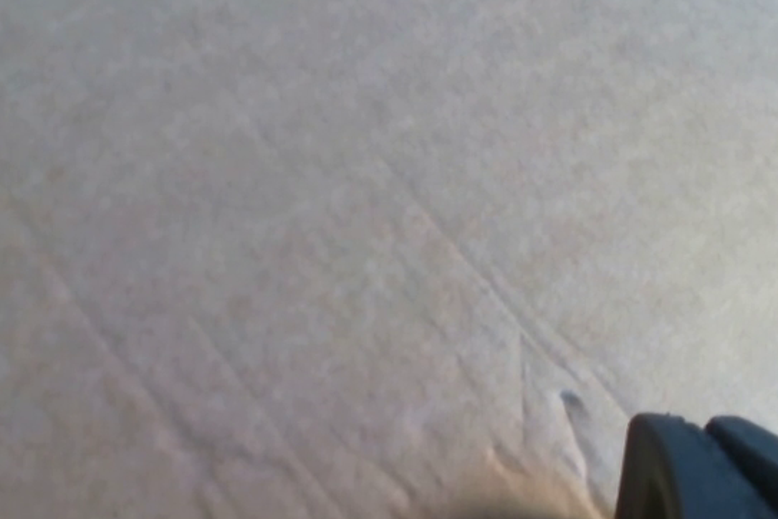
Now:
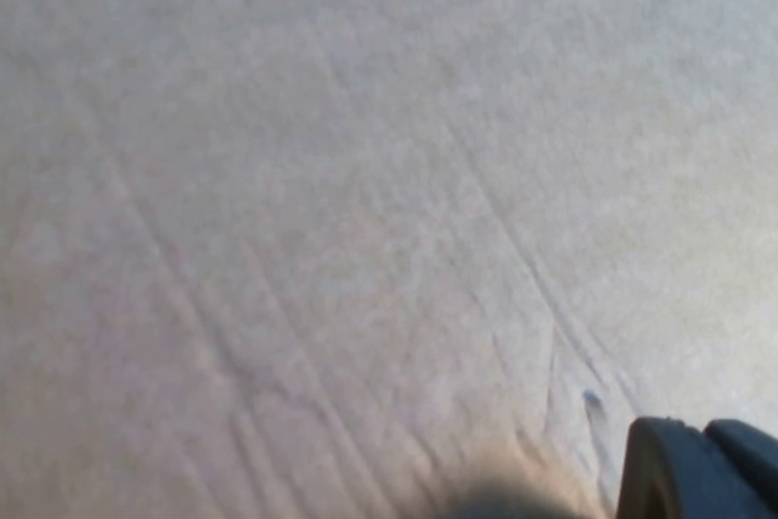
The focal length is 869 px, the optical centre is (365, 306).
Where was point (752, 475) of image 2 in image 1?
on the gripper
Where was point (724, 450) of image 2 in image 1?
on the gripper
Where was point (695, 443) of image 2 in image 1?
on the gripper
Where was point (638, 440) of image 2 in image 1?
on the gripper
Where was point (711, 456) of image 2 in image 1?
on the gripper
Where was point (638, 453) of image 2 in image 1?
on the gripper
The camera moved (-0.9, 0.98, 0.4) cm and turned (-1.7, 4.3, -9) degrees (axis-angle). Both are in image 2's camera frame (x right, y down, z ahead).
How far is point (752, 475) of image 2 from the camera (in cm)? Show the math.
Same point in image 1: it moves with the camera, so can't triangulate
Estimated depth: about 9.8 cm
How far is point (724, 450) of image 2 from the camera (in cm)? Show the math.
Same point in image 1: it moves with the camera, so can't triangulate
Estimated depth: about 10.5 cm
